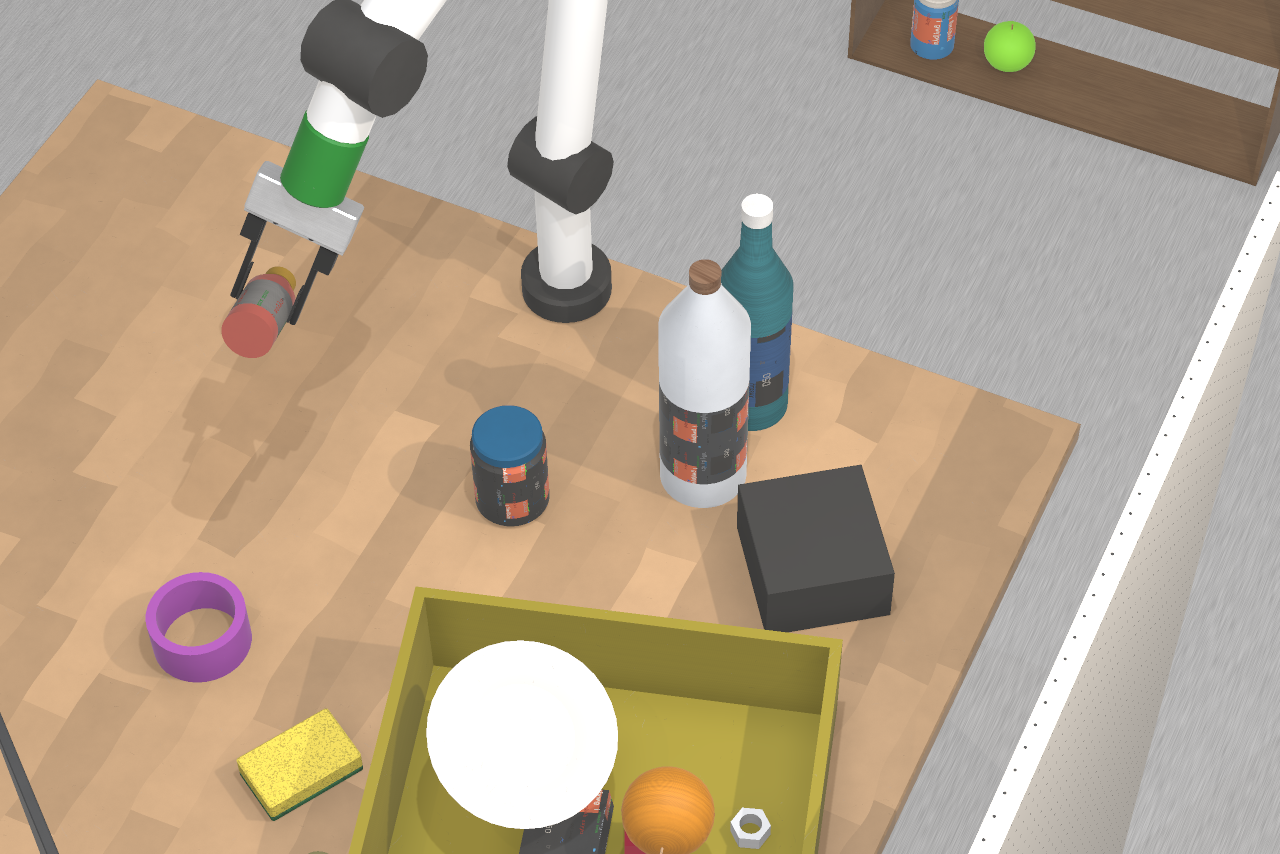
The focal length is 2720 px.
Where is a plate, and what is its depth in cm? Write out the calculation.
Location: (522, 734)
Endpoints: (455, 667), (589, 801)
Apparent span = sqrt((589 - 455)^2 + (801 - 667)^2) = 190 px
True span ≈ 17.1 cm
Depth = focal length * true span / apparent span = 2720 * 17.1 / 190 = 244.8 cm
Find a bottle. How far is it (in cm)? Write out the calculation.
Location: (703, 391)
Endpoints: (659, 383), (748, 383)
Apparent span = 748 - 659 = 89 px
True span ≈ 8.5 cm
Depth = focal length * true span / apparent span = 2720 * 8.5 / 89 = 259.8 cm
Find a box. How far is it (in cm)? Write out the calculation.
Location: (814, 549)
Endpoints: (803, 474), (828, 625)
Apparent span = sqrt((828 - 803)^2 + (625 - 474)^2) = 153 px
True span ≈ 15.0 cm
Depth = focal length * true span / apparent span = 2720 * 15.0 / 153 = 266.7 cm
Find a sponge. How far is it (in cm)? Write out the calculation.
Location: (299, 764)
Endpoints: (252, 791), (347, 736)
Apparent span = sqrt((347 - 252)^2 + (791 - 736)^2) = 110 px
True span ≈ 10.2 cm
Depth = focal length * true span / apparent span = 2720 * 10.2 / 110 = 252.2 cm
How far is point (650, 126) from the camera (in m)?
4.281
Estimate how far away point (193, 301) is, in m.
2.912
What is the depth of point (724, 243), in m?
4.128
